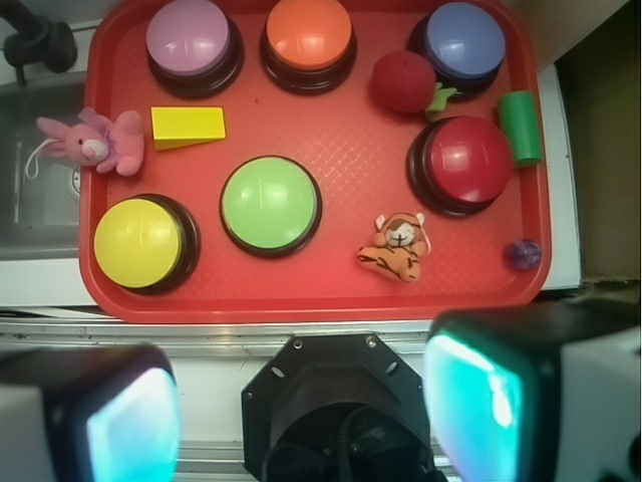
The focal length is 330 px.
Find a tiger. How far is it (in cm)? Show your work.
Pixel: (395, 247)
Opposite edges: (384, 276), (408, 213)
Size in pixels = sqrt((408 - 384)**2 + (276 - 213)**2) = 67 px
True size ~ 5.4 cm
Depth = focal length * true size / size in pixels = 330 * 5.4 / 67 = 26.6 cm
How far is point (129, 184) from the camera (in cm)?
28.8
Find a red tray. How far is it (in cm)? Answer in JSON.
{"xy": [331, 297], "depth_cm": 28.8}
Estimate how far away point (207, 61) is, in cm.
26.4
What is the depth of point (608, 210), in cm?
27.7
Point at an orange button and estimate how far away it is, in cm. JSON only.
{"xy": [308, 37], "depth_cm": 26.1}
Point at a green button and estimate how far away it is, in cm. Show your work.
Pixel: (270, 204)
Opposite edges: (271, 156), (271, 257)
Size in pixels = 257 - 156 = 101 px
True size ~ 8.0 cm
Depth = focal length * true size / size in pixels = 330 * 8.0 / 101 = 26.1 cm
